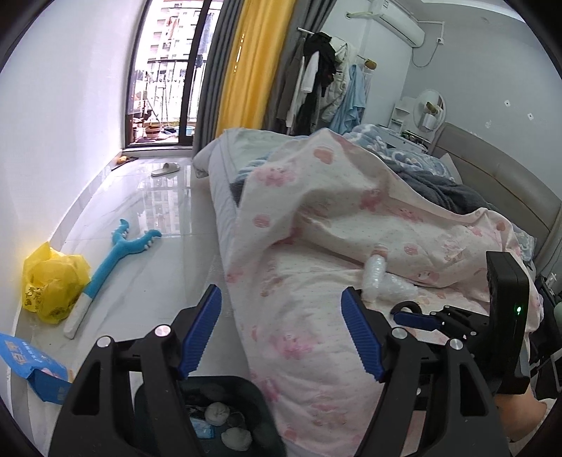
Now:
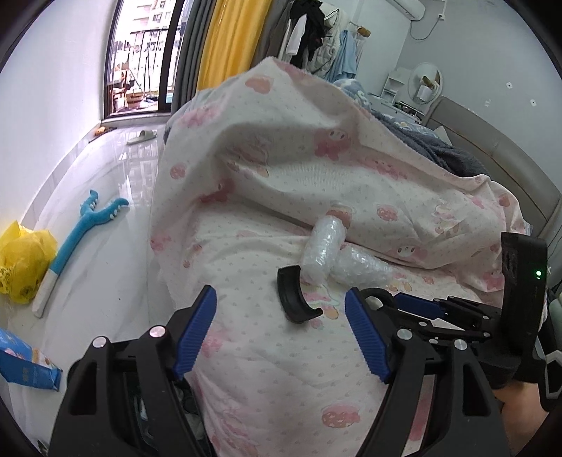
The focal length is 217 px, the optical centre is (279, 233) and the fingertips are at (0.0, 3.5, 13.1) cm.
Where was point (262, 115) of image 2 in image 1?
[329, 182]
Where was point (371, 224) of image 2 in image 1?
[400, 258]
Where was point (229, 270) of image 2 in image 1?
[312, 296]
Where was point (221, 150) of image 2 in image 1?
[299, 208]
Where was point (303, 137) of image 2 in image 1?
[354, 197]
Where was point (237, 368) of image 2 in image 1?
[328, 360]
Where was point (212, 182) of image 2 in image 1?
[288, 230]
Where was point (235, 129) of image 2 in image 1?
[311, 193]
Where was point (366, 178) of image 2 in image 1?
[396, 225]
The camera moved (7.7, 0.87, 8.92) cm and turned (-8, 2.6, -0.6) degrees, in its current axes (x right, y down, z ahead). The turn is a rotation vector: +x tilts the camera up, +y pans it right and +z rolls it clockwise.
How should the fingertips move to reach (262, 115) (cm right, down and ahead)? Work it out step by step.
Match in image 1: (329, 182)
Lens distortion: too large to triangulate
Depth ~ 20.1 cm
Right of the camera ~ -1.8 cm
Down from the camera ~ -12.3 cm
From the fingertips = (right, down, depth) - fingertips = (-1.8, -12.3, 20.1) - (0.0, 3.5, 13.1) = (-1.8, -15.8, 7.0) cm
If I closed now, would that point be between the fingertips? no
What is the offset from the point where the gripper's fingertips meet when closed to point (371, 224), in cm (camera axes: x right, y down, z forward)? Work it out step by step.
Match in image 1: (400, 258)
Lens distortion: too large to triangulate
Depth ~ 23.5 cm
Right of the camera ~ 10.6 cm
Down from the camera ~ -1.0 cm
From the fingertips = (right, down, depth) - fingertips = (10.6, -1.0, 23.5) - (0.0, 3.5, 13.1) = (10.6, -4.5, 10.4) cm
If I closed now, would that point be between the fingertips? no
